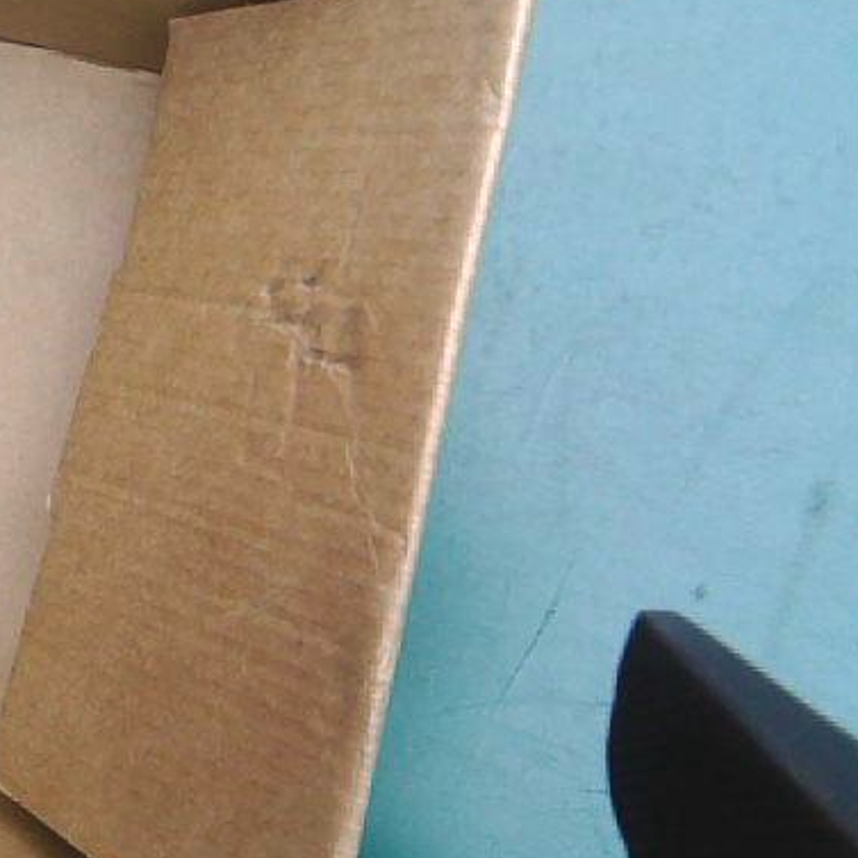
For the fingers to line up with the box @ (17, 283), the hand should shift 2.7 inches left.
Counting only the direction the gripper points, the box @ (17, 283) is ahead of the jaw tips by 7.4 inches.
